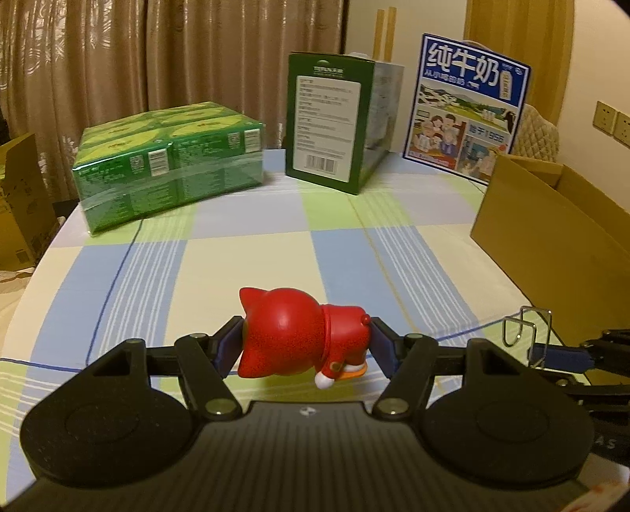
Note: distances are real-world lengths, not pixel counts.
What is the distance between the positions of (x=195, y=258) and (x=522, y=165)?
425 millimetres

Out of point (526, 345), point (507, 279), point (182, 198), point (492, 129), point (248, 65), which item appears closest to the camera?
point (526, 345)

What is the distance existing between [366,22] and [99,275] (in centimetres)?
116.2

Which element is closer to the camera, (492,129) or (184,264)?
(184,264)

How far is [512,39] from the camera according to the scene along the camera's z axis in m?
0.457

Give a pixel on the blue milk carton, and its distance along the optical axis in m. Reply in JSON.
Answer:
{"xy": [469, 106], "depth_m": 0.459}

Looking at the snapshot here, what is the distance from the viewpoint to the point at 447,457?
0.135 ft

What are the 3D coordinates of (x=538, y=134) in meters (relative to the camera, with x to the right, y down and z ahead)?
(0.643, -0.326, 0.586)

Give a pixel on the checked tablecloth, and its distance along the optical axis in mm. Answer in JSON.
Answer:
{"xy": [244, 256], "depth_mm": 306}

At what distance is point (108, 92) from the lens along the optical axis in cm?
96.2

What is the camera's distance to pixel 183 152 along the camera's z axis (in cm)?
32.7

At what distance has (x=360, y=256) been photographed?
1.059 ft

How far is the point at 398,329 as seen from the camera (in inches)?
9.70

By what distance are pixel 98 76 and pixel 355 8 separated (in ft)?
3.798

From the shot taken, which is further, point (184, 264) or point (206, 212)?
point (206, 212)

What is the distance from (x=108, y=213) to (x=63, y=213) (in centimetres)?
119.2

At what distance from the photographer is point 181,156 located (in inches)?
12.91

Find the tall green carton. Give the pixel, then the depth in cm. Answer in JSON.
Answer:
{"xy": [329, 122], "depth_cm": 38.3}

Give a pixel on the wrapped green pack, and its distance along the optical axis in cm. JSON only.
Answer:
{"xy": [169, 166], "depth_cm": 32.5}

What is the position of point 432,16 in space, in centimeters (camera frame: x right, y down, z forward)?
(32.3, -60.9, 53.1)

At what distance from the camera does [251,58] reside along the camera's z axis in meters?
1.058
